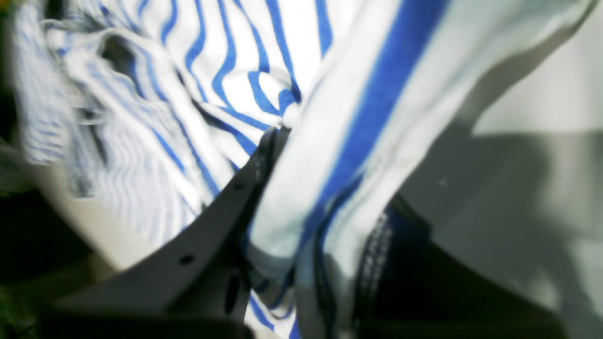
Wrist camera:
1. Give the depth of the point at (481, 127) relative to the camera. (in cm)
8.0 cm
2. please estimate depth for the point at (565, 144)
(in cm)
7.2 cm
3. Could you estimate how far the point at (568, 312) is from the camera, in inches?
3.1 in
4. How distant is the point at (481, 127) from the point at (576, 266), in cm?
5.0 cm
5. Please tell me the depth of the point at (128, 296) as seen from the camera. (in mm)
47 mm
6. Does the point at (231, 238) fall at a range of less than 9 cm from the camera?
Yes
